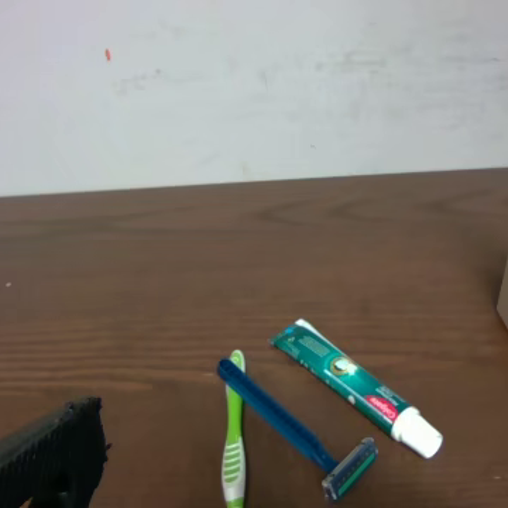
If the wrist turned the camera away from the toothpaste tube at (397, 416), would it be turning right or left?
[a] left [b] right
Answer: [a] left
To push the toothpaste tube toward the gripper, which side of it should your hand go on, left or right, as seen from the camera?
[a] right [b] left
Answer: [a] right
